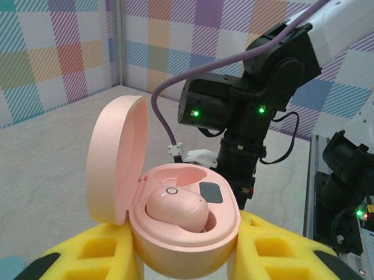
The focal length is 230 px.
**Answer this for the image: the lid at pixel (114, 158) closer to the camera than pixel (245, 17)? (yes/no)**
Yes.

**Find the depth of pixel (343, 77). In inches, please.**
24.0 inches.

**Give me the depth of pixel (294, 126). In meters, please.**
0.724 meters.

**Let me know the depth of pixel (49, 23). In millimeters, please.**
630 millimeters.

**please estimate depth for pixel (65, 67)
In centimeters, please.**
71.1 centimeters.

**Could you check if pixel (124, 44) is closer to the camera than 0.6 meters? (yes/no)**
No.

